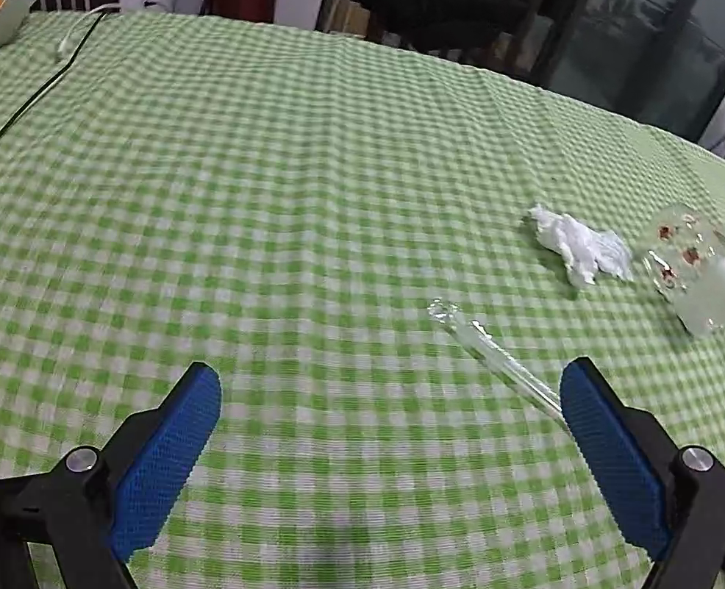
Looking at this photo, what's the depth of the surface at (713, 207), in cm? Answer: 43.9 cm
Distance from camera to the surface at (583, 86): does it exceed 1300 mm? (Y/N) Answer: Y
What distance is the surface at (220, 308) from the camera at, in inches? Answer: 8.2 in
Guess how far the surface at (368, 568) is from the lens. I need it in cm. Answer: 15.1 cm
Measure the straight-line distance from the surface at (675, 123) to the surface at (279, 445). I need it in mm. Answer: 2862 mm
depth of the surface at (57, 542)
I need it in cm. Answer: 5.1 cm
